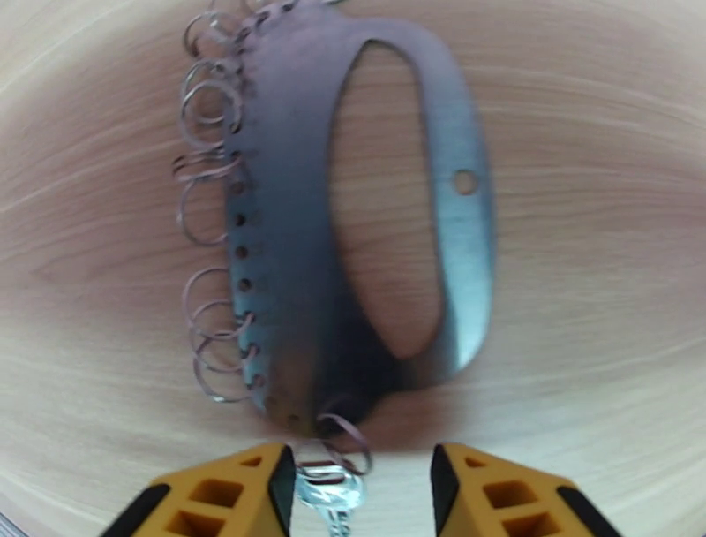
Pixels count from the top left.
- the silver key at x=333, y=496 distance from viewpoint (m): 0.114
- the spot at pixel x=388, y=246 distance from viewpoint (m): 0.112
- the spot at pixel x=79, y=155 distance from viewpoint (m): 0.115
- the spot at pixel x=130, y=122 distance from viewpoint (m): 0.113
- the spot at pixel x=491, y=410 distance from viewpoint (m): 0.113
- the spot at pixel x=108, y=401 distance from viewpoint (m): 0.121
